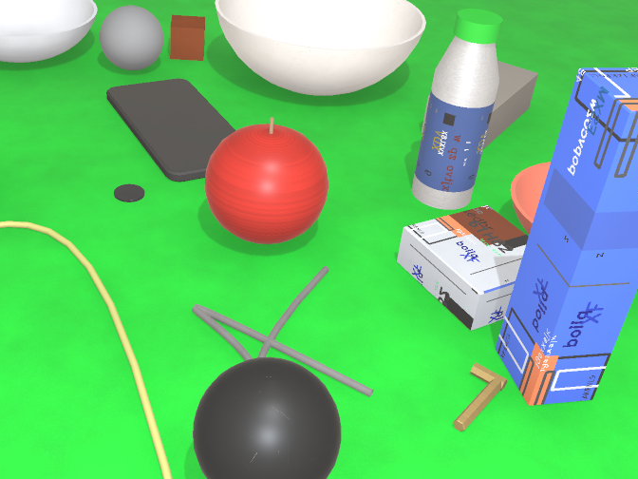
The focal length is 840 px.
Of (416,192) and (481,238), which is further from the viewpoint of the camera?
(416,192)

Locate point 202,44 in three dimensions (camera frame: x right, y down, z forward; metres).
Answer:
(-0.109, -0.183, 0.788)

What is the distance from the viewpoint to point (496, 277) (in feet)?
1.661

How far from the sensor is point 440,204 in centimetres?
61.8

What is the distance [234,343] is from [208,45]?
1.455 feet

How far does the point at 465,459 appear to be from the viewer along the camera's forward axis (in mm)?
424

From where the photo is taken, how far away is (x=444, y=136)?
0.589 meters

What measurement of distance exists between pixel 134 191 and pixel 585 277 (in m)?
0.319

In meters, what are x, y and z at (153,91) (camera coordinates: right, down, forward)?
(-0.141, -0.126, 0.713)

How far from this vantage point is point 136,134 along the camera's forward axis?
656 millimetres

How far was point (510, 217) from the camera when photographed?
62.0 cm

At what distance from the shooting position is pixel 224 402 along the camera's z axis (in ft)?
1.170

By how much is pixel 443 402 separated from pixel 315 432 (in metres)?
0.121

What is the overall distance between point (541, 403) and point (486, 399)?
0.106 feet

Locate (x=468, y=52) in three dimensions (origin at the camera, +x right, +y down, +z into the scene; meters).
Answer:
(0.099, -0.123, 0.561)

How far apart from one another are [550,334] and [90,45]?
55.1cm

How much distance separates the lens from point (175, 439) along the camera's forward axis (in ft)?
1.355

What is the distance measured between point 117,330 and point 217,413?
136 millimetres

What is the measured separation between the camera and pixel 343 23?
2.745 feet
